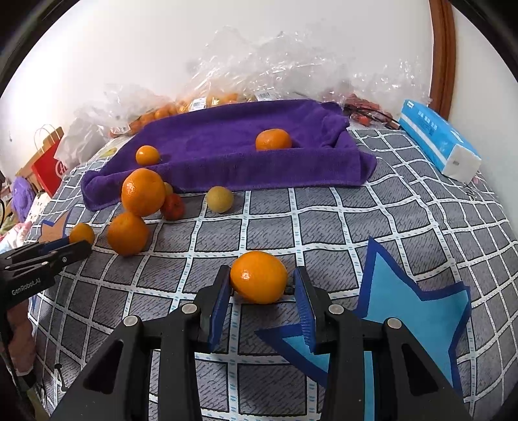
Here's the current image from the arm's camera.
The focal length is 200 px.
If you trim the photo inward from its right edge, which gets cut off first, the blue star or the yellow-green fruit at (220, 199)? the blue star
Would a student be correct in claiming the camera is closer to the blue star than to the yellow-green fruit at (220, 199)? yes
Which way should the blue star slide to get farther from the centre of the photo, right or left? right
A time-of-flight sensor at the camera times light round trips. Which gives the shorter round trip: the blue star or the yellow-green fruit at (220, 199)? the blue star
